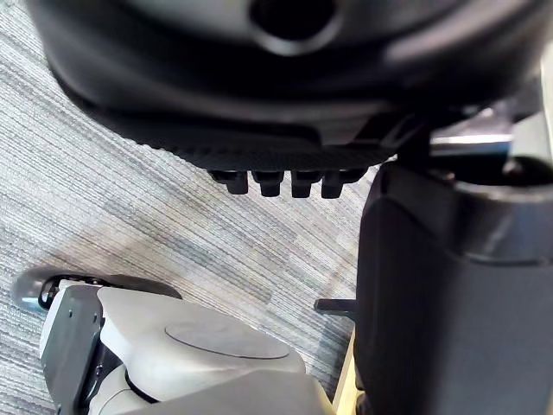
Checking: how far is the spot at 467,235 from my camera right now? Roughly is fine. about 4cm
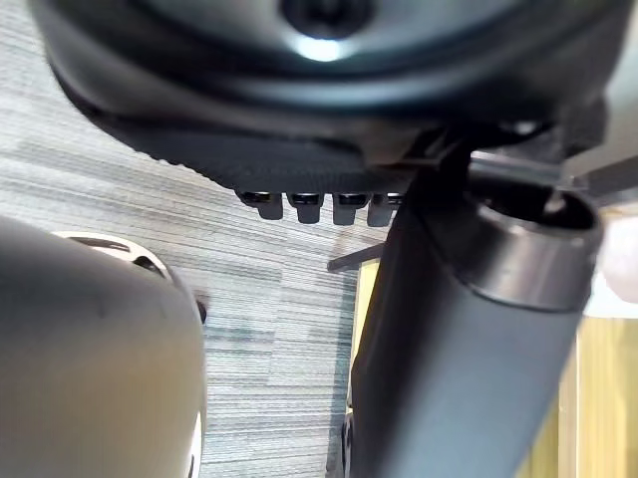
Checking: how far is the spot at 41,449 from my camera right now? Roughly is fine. about 8cm
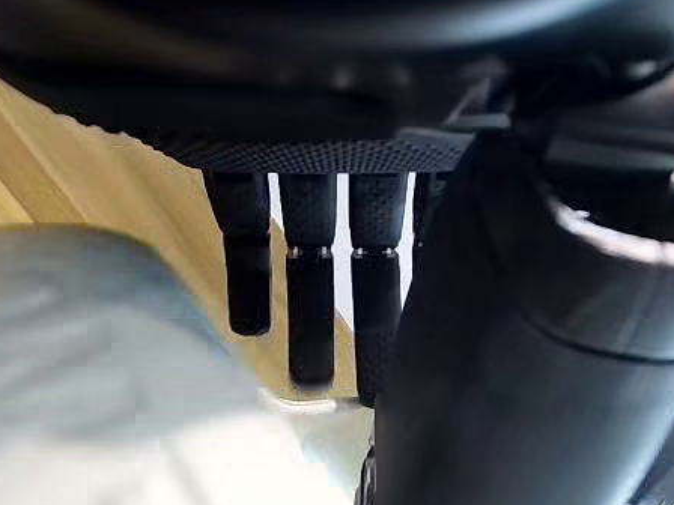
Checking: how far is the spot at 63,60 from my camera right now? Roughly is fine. about 4cm
